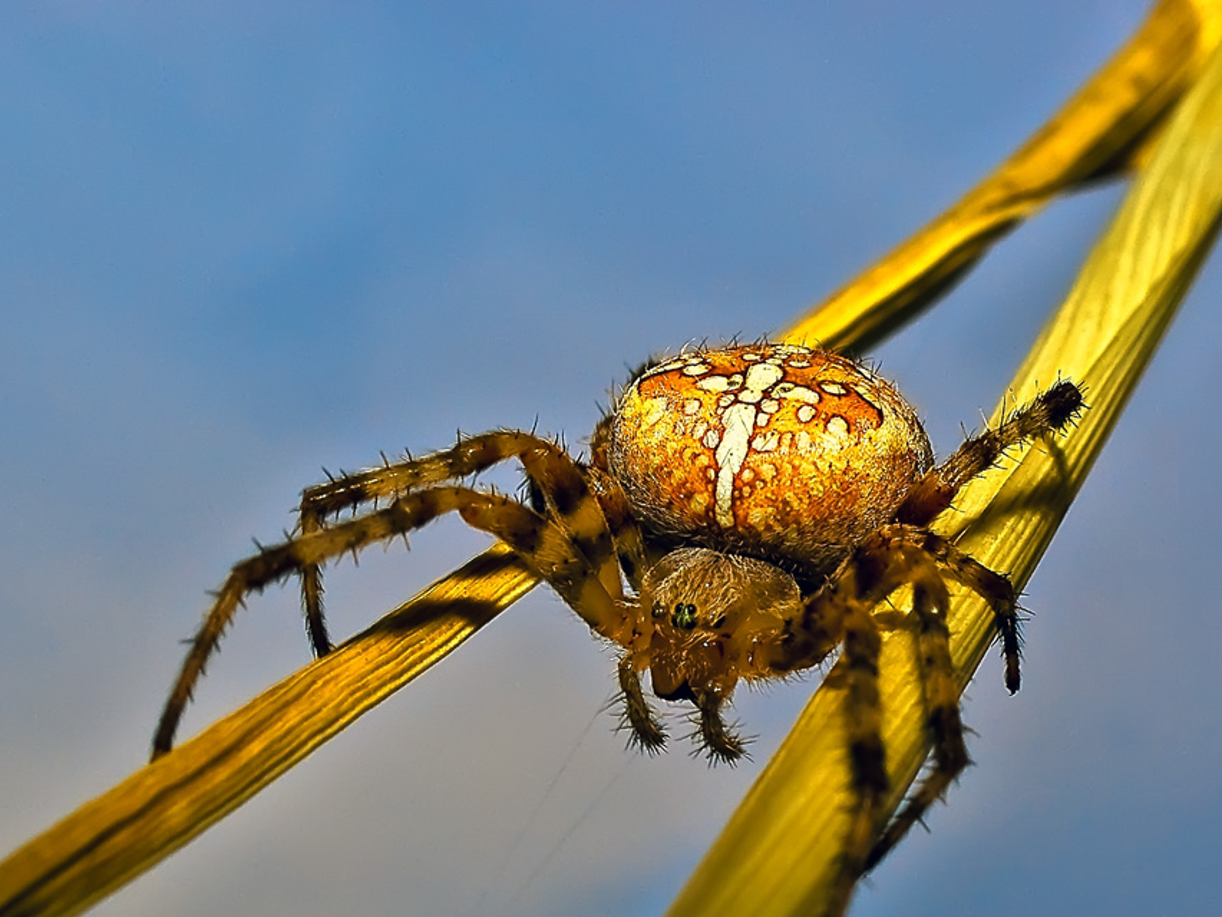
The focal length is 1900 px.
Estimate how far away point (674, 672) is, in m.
0.060
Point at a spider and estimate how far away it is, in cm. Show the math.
Pixel: (709, 556)
Edge pixels: (237, 563), (1013, 586)
Apparent size = sqrt((1013 - 237)^2 + (586 - 563)^2) = 776 px
Physical size ≈ 2.4 cm
Distance from the camera = focal length * physical size / apparent size = 1900 * 2.4 / 776 = 5.9 cm
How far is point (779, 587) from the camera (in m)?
0.061
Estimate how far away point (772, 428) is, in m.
0.058
